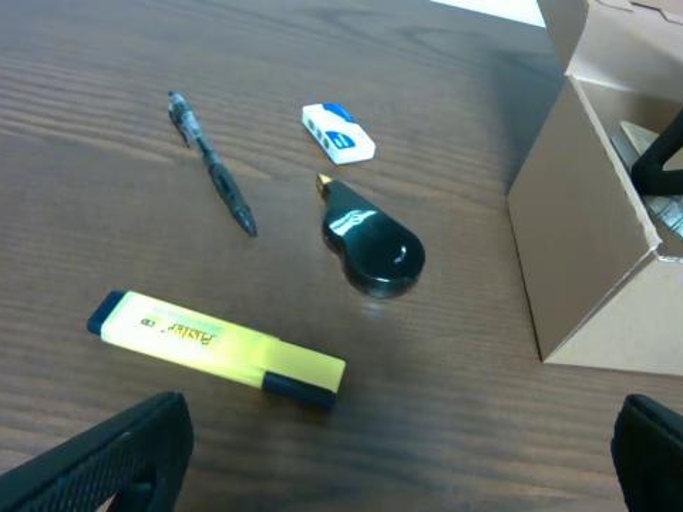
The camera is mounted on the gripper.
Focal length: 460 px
> With 0.044 metres more along my pointing direction, would I still be short of the highlighter near 137,322? True or false?
True
> In the wrist camera image, what side-to-side and up-down translation aligns the tool tip with the pen near 178,111? Answer in metres.
0.149 metres to the left; 0.024 metres up
> If the gripper were to line up with the eraser near 343,140, would it shift left or right?
Left
> Need depth of the eraser near 343,140 from the camera. Answer in metres.
About 0.315 metres
